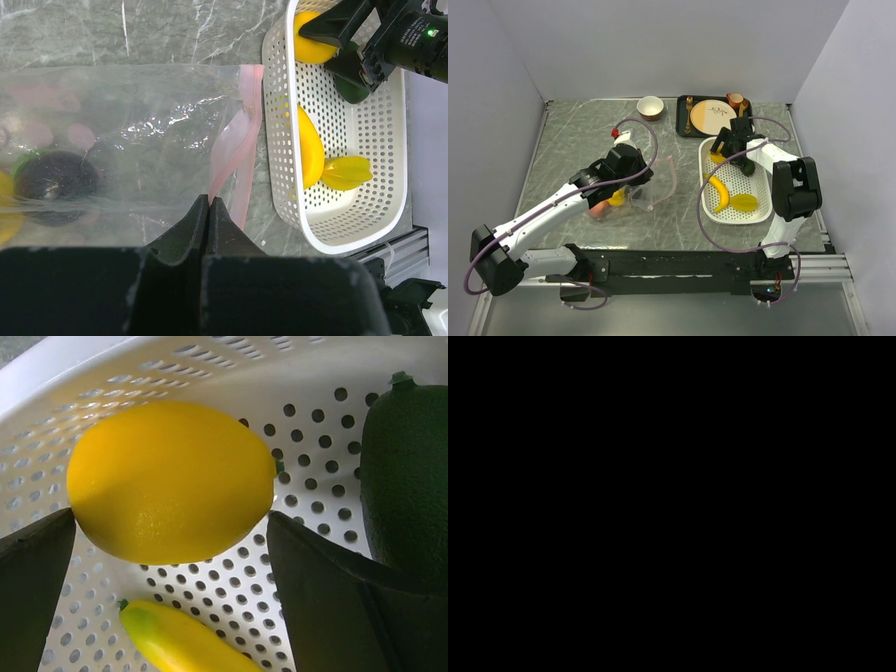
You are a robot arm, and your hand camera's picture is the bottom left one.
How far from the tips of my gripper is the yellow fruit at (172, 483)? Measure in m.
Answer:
About 0.024 m.
